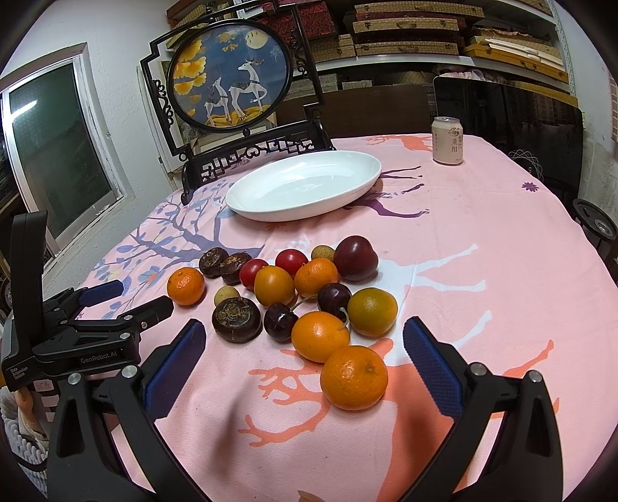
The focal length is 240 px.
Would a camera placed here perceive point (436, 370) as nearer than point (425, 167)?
Yes

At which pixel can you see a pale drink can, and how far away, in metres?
(447, 141), 0.349 metres

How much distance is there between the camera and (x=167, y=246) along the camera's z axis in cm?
36.3

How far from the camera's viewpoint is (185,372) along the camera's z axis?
8.4 centimetres

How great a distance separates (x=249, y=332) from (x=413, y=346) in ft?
0.424

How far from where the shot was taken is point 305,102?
3.594ft

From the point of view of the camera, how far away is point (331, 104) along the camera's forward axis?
1058 mm

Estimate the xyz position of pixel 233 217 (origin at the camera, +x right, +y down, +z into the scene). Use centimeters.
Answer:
(-12.1, -5.8, 37.8)

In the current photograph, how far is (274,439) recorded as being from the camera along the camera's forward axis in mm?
115

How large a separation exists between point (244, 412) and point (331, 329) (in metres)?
0.086

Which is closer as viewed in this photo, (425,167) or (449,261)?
(449,261)

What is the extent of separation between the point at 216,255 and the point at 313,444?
22.2cm

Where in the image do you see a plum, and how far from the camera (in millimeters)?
[355,258], 197 millimeters

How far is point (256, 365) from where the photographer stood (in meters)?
0.167

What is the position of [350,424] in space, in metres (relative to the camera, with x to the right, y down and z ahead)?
(0.028, 0.106, 0.117)

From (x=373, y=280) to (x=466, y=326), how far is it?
9.5 cm

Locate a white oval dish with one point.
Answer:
(305,185)

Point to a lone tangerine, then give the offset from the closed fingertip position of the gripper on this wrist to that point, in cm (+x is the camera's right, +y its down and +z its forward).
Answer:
(185, 286), offset (-12.6, -0.1, 9.4)

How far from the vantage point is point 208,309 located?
226mm

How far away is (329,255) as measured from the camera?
227 millimetres

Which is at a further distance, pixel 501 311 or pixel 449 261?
pixel 449 261
